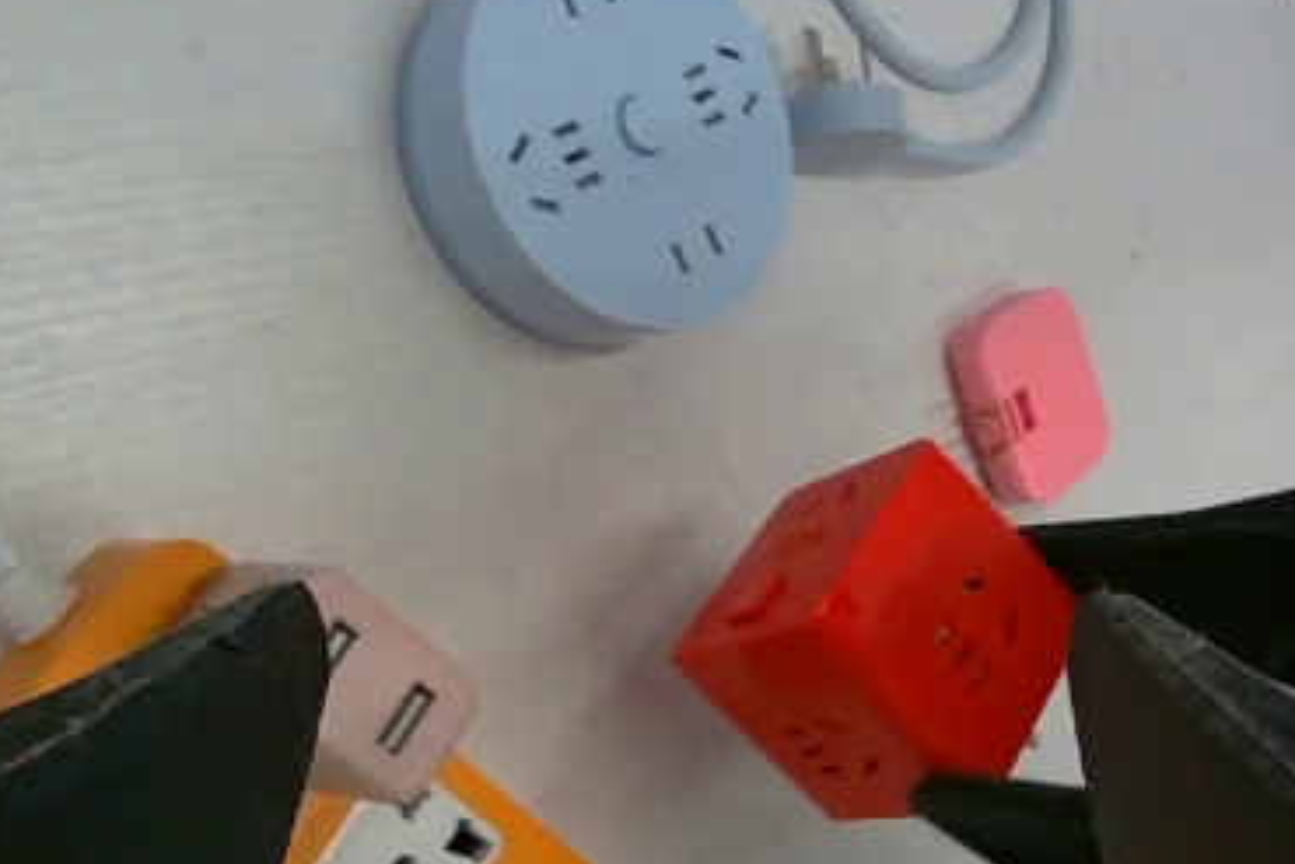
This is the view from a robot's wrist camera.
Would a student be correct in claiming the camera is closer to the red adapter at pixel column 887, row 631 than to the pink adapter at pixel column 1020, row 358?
yes
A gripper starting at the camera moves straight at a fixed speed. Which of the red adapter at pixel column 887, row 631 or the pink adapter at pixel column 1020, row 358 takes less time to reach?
the red adapter
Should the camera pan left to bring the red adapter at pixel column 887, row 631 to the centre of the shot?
no
